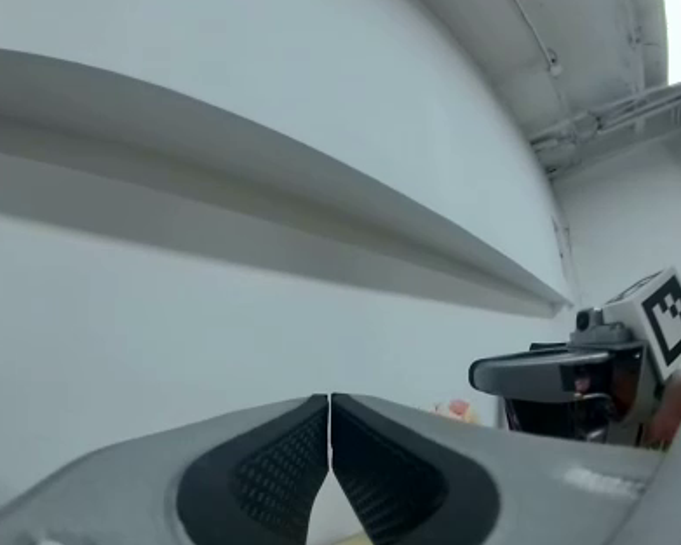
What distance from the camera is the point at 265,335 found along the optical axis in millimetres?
453

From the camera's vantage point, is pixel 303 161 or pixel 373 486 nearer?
pixel 373 486

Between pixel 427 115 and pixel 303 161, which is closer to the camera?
pixel 303 161

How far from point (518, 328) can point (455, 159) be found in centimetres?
107.8

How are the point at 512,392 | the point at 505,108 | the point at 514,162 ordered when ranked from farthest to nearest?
the point at 505,108 → the point at 514,162 → the point at 512,392

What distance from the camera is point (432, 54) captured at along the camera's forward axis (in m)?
0.918

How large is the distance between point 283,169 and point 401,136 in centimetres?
29.5

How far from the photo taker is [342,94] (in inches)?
17.69

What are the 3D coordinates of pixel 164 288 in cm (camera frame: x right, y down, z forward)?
(-27.4, 2.6, 36.4)

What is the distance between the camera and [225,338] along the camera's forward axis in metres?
0.409

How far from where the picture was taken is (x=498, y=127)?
1.349 meters

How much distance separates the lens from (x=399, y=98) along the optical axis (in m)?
0.594

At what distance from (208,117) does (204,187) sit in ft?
0.487

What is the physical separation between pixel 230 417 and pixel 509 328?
1459 mm

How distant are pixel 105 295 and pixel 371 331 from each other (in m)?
0.527

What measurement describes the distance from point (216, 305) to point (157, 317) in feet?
0.315

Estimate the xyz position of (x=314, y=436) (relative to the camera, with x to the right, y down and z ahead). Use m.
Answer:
(-0.010, 0.061, 0.089)

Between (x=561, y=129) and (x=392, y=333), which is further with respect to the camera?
(x=561, y=129)

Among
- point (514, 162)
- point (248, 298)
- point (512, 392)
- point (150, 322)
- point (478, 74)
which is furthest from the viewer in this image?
point (478, 74)

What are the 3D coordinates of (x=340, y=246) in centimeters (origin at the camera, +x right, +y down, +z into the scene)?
(0.0, -6.0, 59.8)

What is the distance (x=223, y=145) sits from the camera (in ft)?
1.199

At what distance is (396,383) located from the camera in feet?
2.066

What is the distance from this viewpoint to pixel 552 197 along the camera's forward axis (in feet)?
8.382
